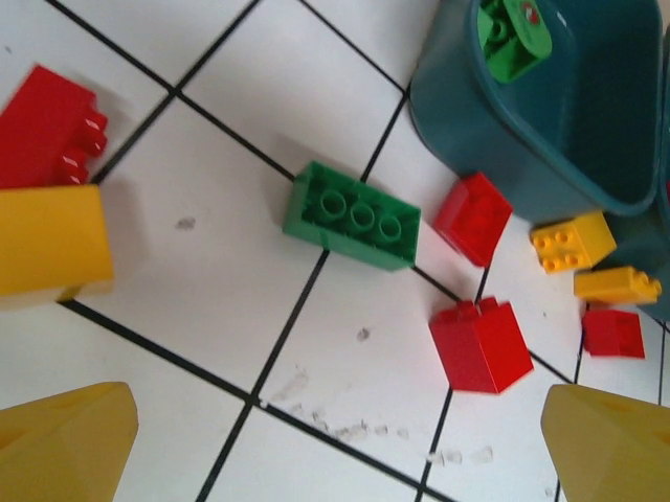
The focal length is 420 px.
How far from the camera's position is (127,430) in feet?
0.299

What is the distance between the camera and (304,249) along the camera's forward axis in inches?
7.92

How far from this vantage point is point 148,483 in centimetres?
15.0

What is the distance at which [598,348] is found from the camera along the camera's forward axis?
0.280 meters

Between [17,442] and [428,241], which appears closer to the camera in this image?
[17,442]

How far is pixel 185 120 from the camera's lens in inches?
7.35

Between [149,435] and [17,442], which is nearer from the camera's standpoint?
[17,442]

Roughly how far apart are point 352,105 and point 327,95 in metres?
0.016

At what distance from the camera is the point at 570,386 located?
0.086 meters

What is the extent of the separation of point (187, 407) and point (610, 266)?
29.9cm

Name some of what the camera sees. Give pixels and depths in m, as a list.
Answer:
- loose green brick (353, 217): 0.192 m

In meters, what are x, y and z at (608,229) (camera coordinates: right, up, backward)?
(0.187, 0.016, -0.279)

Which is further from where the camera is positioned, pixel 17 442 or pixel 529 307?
pixel 529 307

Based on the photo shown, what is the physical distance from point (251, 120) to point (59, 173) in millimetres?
92

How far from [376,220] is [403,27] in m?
0.152

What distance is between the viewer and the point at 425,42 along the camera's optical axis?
27.8 centimetres

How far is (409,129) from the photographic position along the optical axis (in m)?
0.253

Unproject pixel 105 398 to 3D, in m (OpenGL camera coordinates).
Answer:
(-0.046, -0.029, -0.083)
